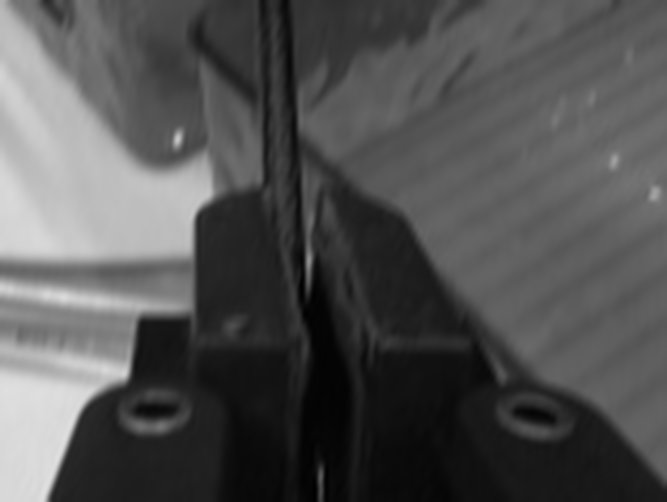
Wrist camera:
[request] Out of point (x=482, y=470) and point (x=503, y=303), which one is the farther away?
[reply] point (x=503, y=303)
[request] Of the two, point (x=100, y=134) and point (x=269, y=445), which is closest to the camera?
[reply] point (x=269, y=445)
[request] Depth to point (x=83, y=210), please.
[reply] about 10 inches
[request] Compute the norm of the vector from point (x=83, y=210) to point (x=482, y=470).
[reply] about 8 inches
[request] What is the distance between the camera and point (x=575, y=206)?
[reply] about 10 inches
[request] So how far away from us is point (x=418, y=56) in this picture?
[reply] about 10 inches
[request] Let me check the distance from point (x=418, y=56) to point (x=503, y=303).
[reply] about 3 inches
